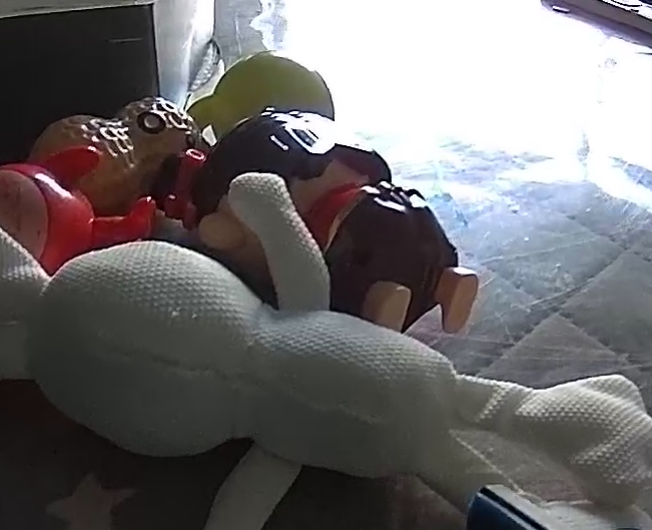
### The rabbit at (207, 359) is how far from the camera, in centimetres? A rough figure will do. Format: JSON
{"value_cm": 16}

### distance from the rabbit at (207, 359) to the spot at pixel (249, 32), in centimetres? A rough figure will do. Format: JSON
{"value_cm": 35}

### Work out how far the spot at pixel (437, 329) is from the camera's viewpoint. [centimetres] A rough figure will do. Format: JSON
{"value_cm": 23}

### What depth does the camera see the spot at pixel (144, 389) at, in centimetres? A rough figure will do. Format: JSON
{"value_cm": 16}

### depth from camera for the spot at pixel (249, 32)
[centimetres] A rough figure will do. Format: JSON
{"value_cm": 46}

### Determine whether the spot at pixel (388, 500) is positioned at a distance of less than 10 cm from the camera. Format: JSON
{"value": false}

